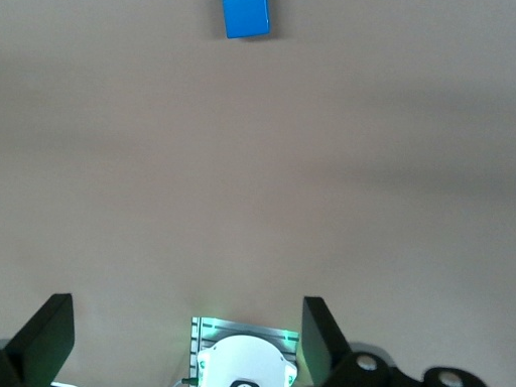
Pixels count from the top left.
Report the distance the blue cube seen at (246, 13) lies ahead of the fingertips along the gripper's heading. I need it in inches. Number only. 12.2
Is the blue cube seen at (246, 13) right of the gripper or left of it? right
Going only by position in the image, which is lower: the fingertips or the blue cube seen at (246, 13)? the fingertips
